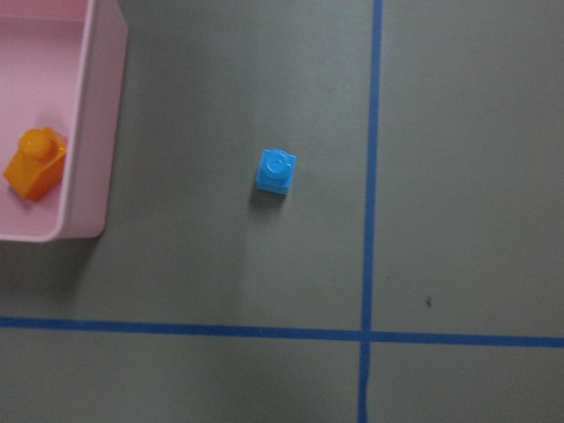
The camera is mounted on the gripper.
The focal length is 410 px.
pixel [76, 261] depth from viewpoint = 0.387 meters.
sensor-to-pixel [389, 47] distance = 0.430 meters.
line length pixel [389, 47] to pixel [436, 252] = 0.219 meters.
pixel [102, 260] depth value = 0.389 meters.
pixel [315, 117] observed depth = 0.416 meters.
